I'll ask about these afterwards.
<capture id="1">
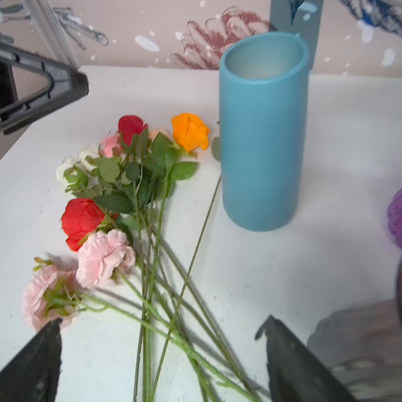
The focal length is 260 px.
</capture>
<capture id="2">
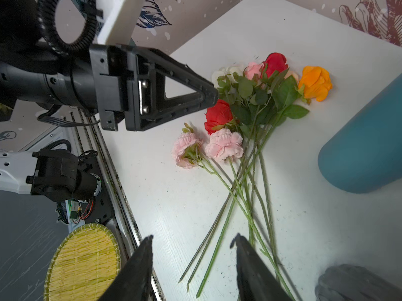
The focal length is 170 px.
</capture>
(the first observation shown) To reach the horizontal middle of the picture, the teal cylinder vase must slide left.
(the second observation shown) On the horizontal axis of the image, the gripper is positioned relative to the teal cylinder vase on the left.
